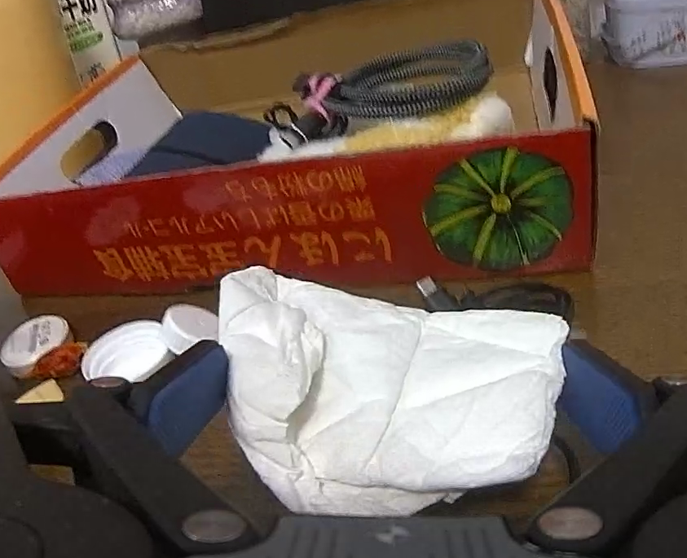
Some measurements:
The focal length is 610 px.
> how far away is the spot at pixel (185, 148) from the camera in this shot
(Unit: cm) Digits only.
34.1
> How far does the spot at pixel (393, 82) lie from the point of view of this shot (cm)? Digits only.
32.6
> How much depth separates the spot at pixel (245, 381) from the spot at pixel (308, 202) (cm)? Digits only.
11.5
> Of the spot at pixel (528, 122) and the spot at pixel (138, 401), which one is farther from the camera?
spot at pixel (528, 122)
> distance from camera to the spot at pixel (137, 399) (cm)? Digits only.
10.4
> Please compute the straight-line distance between the spot at pixel (245, 381) and the spot at pixel (393, 82). (Unit: cm) Digits only.
24.1
